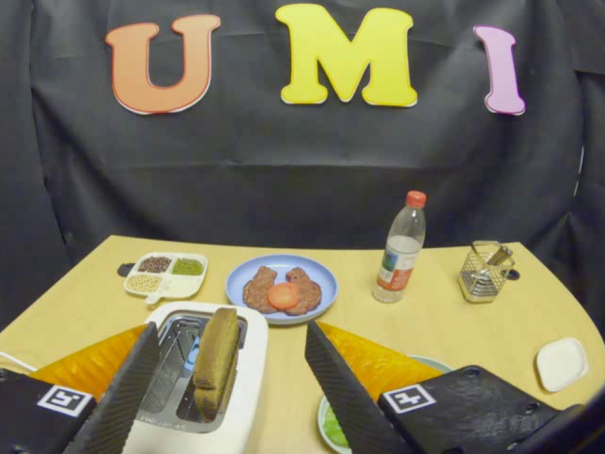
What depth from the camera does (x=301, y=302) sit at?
53.3 centimetres

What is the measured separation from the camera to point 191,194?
2.525ft

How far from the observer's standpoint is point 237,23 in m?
0.586

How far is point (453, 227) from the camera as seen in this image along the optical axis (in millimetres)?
878

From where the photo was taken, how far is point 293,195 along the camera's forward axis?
79.8cm

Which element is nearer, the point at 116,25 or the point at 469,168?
the point at 116,25

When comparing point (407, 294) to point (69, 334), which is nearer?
point (69, 334)

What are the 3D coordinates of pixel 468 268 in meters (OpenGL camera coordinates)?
(0.361, -0.109, -0.571)

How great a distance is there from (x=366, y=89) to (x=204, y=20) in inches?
18.64

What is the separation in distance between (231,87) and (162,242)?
0.493 metres

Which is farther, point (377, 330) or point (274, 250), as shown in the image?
point (274, 250)

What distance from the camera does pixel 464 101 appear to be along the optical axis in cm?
69.7

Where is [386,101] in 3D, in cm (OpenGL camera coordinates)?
(23.7, 36.0, -71.0)

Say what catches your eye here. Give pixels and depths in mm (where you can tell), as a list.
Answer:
- wire basket [485, 272]
- pale green tray [332, 426]
- clear bottle [401, 250]
- wooden tabletop [453, 320]: 492 mm
- white toaster [212, 433]
- small white dish [561, 364]

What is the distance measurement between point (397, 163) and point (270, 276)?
0.478m

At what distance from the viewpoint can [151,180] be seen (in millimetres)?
735

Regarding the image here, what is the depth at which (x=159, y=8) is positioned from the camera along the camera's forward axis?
0.530 metres
